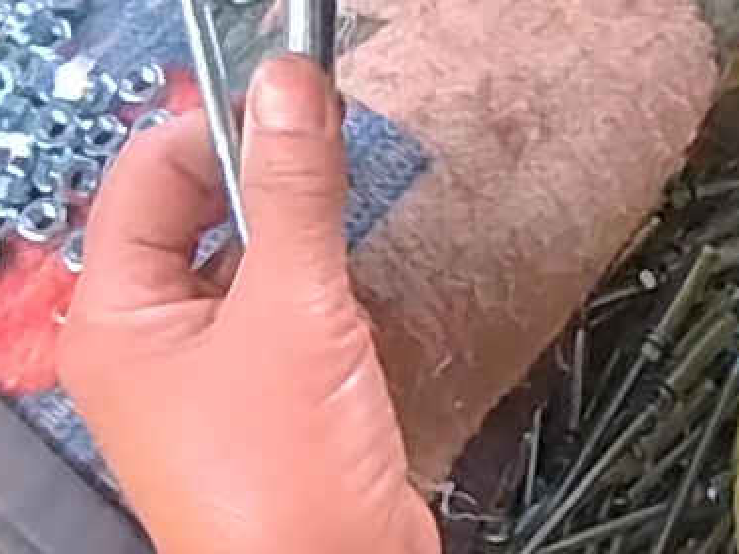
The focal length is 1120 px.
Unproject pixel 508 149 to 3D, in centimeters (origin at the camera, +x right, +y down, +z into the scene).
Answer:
(4.0, -3.7, 32.2)

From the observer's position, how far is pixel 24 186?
0.317 metres

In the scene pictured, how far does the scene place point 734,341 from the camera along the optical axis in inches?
17.17

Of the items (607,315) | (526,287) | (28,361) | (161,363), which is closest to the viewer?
(161,363)

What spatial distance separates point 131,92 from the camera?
33.0 cm

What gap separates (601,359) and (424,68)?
0.176 meters

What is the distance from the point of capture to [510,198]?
0.321 meters

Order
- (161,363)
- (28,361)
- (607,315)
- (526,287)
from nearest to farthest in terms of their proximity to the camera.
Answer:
(161,363) < (28,361) < (526,287) < (607,315)

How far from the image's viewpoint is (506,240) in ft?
1.052

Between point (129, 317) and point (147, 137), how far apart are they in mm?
39

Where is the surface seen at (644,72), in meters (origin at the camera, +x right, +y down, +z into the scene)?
(0.083, -0.062, 0.337)

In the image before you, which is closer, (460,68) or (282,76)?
(282,76)

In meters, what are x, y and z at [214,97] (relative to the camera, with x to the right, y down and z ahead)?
(-0.033, -0.038, 0.238)

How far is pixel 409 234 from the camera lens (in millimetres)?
309

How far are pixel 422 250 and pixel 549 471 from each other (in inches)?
6.08

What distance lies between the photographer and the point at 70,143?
12.61 inches

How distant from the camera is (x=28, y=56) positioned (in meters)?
0.331

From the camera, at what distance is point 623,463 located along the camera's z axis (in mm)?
410

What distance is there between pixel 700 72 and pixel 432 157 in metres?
0.096

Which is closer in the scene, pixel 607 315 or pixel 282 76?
pixel 282 76

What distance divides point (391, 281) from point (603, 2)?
0.110m

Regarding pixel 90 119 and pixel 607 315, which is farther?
pixel 607 315

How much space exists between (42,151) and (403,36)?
0.360ft
